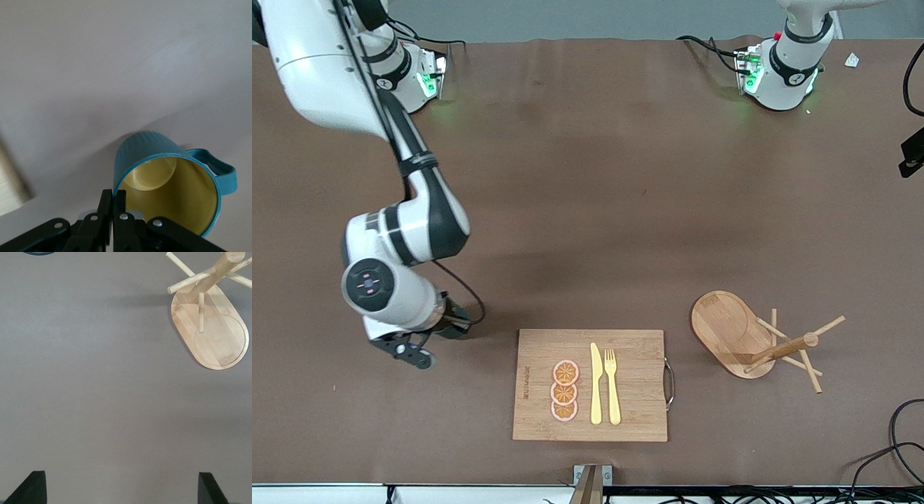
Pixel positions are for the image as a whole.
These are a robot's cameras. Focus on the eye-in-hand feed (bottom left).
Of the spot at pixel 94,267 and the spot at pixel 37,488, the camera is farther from the spot at pixel 94,267.
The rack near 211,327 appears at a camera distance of 595mm.
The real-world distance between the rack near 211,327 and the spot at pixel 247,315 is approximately 90mm.
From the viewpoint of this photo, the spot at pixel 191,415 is 627mm away.
